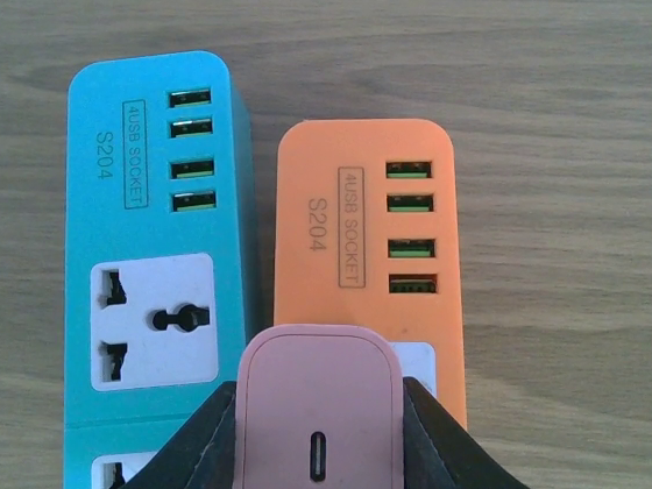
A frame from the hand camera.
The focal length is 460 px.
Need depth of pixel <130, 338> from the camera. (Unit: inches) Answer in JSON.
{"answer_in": 4.6}
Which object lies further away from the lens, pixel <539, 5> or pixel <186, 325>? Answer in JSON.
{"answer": "pixel <539, 5>"}
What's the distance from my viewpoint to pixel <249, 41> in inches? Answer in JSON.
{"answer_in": 6.6}
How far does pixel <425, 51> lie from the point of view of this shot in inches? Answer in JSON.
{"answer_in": 6.5}
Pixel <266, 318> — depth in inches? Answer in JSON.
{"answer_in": 5.8}
